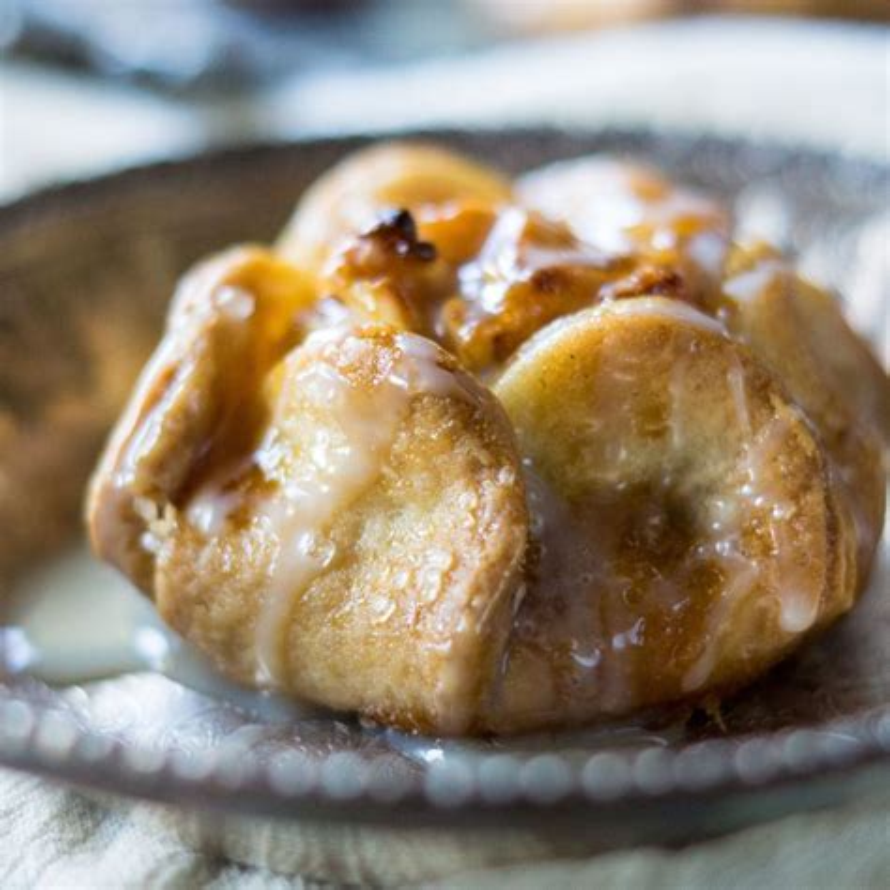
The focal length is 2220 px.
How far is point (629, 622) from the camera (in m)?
0.293
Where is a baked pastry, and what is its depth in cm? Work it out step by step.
Pixel: (500, 449)
Opposite edges: (100, 466), (883, 444)
Size in the image = sqrt((883 - 100)^2 + (466 - 444)^2) = 783 px
Actual size ≈ 10.5 cm
Depth = focal length * actual size / size in the image = 2220 * 10.5 / 783 = 29.8 cm
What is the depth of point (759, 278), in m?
0.318
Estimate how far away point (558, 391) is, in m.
0.296
